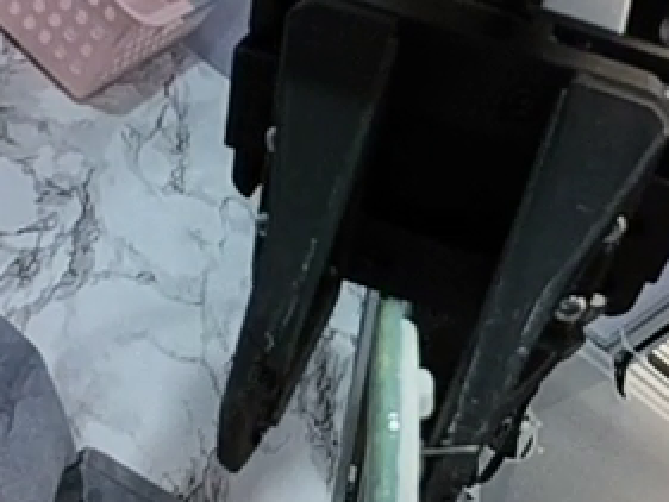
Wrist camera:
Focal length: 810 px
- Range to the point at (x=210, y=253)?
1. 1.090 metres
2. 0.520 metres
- 2. 0.520 metres
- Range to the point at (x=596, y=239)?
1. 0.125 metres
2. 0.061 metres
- 1. 0.125 metres
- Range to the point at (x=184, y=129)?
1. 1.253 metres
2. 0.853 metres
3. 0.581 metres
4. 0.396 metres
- 3. 0.581 metres
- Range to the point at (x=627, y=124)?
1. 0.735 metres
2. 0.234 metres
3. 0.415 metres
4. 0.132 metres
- 4. 0.132 metres
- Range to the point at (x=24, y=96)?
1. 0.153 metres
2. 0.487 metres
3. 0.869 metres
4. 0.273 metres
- 2. 0.487 metres
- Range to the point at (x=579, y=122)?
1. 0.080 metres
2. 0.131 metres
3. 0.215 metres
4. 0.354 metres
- 2. 0.131 metres
